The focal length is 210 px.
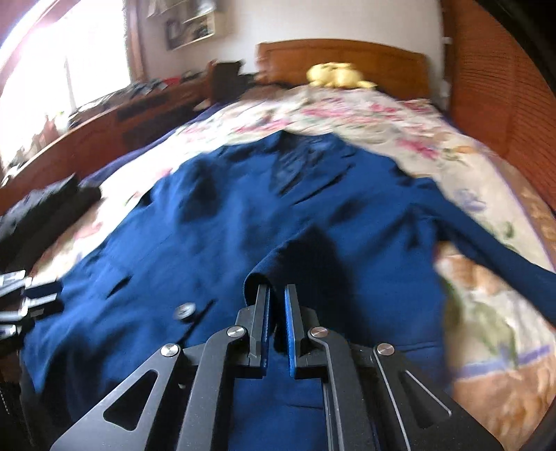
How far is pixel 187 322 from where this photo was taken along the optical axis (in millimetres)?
170

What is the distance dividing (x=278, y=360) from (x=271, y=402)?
35 mm

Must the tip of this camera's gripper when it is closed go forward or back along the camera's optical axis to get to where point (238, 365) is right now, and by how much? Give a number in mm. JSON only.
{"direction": "back", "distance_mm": 64}

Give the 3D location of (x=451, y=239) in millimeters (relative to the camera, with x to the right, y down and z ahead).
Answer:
(238, 6, 223)

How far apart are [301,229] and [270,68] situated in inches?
68.18

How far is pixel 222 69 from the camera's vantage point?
0.990 meters

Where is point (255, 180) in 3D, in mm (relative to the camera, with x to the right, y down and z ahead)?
(-39, -96, 372)

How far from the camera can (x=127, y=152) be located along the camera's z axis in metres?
1.007

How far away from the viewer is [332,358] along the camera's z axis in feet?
0.205

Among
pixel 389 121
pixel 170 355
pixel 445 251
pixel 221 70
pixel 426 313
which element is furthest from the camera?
pixel 221 70

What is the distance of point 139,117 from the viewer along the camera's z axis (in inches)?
39.65

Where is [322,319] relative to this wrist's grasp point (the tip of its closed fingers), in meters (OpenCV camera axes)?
(0.035, 0.032, 0.034)

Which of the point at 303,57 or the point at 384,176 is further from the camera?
the point at 303,57

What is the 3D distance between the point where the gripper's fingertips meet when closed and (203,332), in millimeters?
87

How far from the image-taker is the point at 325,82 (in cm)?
114.3

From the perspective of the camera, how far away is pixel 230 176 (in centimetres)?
37.6

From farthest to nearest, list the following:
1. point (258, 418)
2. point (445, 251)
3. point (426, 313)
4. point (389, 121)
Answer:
point (389, 121)
point (445, 251)
point (426, 313)
point (258, 418)

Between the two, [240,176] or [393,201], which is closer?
[393,201]

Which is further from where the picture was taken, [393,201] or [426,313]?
[393,201]

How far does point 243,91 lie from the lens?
131.9cm

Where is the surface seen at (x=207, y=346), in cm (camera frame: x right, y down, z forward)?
(-2.6, 4.1, 6.8)

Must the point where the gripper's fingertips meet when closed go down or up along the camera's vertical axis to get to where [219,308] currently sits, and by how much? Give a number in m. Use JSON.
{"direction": "down", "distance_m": 0.031}

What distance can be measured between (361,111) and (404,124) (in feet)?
0.859

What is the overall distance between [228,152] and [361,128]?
442 mm

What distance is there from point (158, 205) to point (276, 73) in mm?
1642

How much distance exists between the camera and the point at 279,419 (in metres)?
0.111

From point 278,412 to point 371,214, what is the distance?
25.2cm
